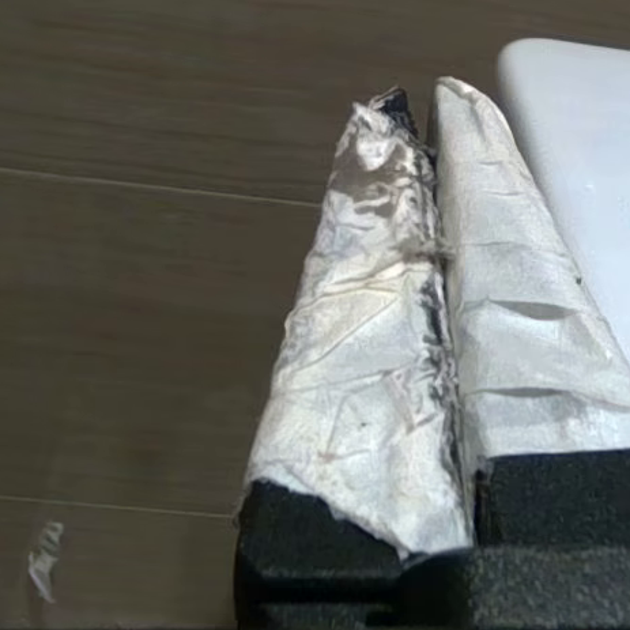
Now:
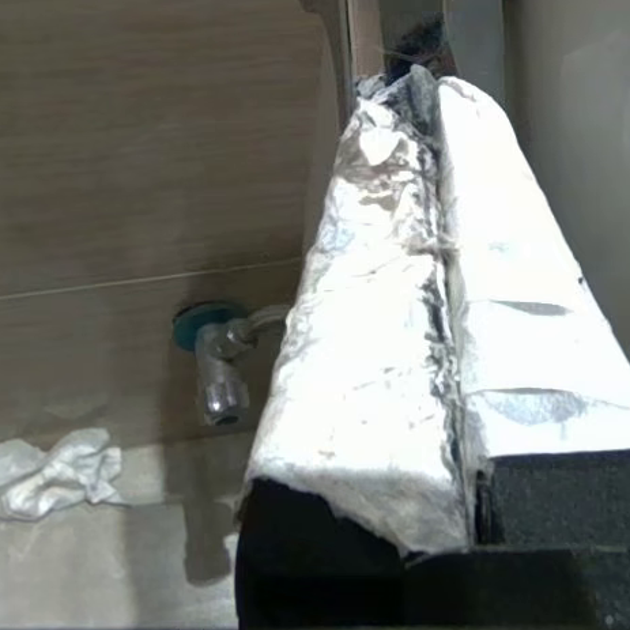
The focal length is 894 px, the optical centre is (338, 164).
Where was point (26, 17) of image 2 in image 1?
[189, 304]
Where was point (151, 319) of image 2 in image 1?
[221, 552]
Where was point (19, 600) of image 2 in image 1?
out of view
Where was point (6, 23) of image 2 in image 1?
[174, 305]
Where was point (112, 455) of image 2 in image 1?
out of view
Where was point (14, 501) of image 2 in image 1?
out of view
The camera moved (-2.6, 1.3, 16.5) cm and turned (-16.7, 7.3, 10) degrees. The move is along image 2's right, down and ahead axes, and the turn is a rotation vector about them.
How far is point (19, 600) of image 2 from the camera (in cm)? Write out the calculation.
Match in image 1: out of view, so can't triangulate
Depth by eye: about 72.1 cm
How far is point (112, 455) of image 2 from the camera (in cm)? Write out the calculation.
Match in image 1: out of view, so can't triangulate
Depth by eye: about 78.5 cm
